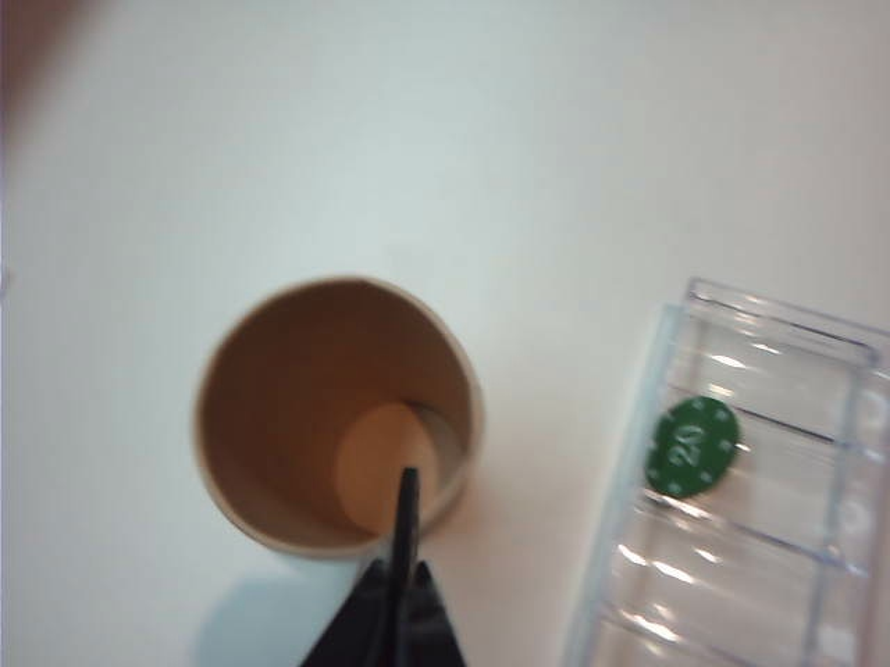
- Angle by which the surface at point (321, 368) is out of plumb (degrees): 8
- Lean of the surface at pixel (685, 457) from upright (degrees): 51
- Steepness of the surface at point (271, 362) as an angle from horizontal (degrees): 66
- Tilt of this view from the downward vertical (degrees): 23
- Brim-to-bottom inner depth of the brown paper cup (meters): 0.088
